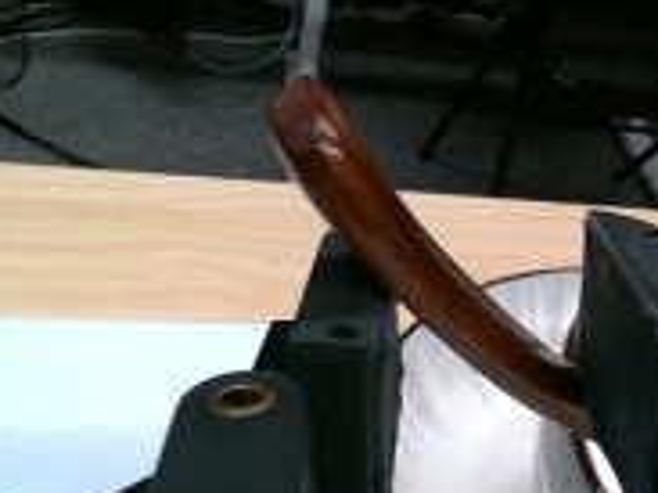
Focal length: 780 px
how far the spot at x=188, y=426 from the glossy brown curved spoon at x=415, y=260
It comes to 3.2 centimeters.
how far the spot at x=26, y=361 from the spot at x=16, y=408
It comes to 1.6 centimeters.
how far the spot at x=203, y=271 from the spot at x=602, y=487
It comes to 19.1 centimeters.
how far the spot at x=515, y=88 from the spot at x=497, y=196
It comes to 15.0 centimeters.
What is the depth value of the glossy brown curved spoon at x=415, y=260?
I'd estimate 9.0 centimeters.
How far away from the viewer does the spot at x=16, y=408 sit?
Maybe 20.8 centimeters.
